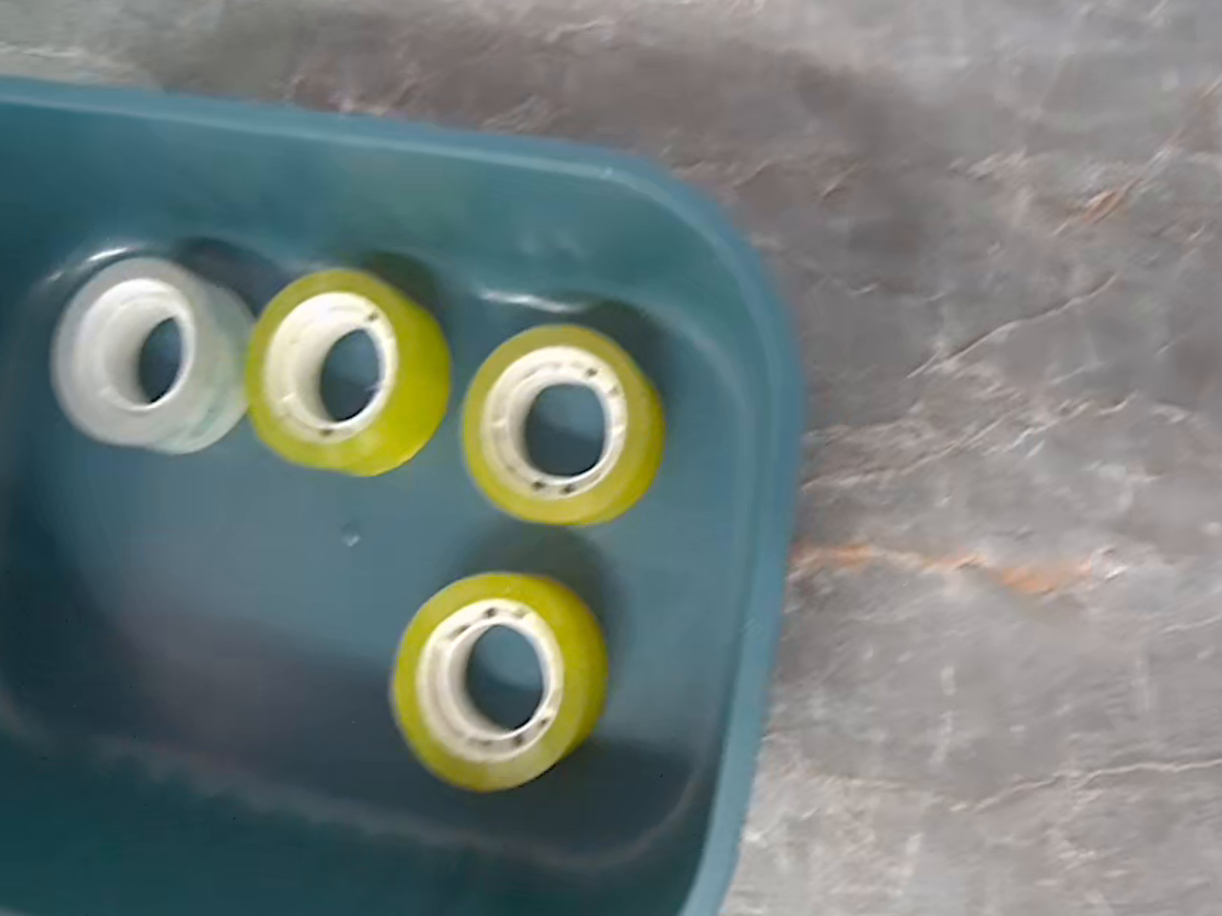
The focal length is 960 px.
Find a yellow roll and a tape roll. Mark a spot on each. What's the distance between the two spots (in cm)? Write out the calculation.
Yellow roll: at (481, 752), depth ~ 23.4 cm
Tape roll: at (338, 305), depth ~ 25.1 cm
Gap across the image ~ 11.2 cm
Depth gap = 25.1 - 23.4 = 1.7 cm
Distance = sqrt(gap across the image**2 + depth gap**2) = sqrt(11.2**2 + 1.7**2) = 11.3 cm
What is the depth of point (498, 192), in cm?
21.1
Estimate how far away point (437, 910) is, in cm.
21.7
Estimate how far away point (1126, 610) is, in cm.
23.2
